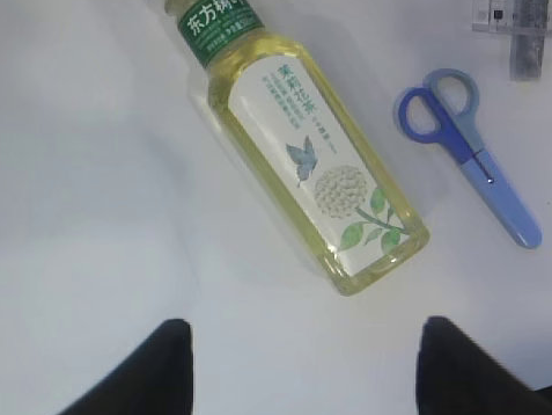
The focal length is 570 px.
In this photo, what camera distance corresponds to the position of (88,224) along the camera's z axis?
13.54 inches

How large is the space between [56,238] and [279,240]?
0.132 meters

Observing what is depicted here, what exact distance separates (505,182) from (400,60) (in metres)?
0.097

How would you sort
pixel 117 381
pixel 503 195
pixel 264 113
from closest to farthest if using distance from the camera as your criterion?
pixel 117 381, pixel 264 113, pixel 503 195

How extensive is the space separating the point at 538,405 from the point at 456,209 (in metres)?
0.275

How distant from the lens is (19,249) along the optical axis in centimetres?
34.4

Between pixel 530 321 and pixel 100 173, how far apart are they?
0.909 ft

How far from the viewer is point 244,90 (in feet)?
0.939

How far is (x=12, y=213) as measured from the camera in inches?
13.54

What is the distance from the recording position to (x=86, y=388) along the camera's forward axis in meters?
0.343

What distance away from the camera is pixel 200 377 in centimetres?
34.4

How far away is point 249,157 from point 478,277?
163 mm

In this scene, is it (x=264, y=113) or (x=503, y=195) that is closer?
(x=264, y=113)

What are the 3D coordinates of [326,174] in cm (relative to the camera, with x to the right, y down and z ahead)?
(2.6, -1.7, 28.5)

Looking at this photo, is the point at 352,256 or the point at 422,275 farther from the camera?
the point at 422,275

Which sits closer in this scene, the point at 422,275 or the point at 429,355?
the point at 429,355

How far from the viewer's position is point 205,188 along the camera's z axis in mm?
345

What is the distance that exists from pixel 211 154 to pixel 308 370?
0.143 m

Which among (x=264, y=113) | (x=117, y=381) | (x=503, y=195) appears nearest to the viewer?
(x=117, y=381)

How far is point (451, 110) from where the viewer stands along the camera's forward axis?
1.122 ft

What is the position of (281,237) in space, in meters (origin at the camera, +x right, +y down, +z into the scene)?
(0.004, 0.018, 0.345)

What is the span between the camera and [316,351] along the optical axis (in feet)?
1.133

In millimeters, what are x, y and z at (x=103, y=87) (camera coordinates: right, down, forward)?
(-103, -72, 345)
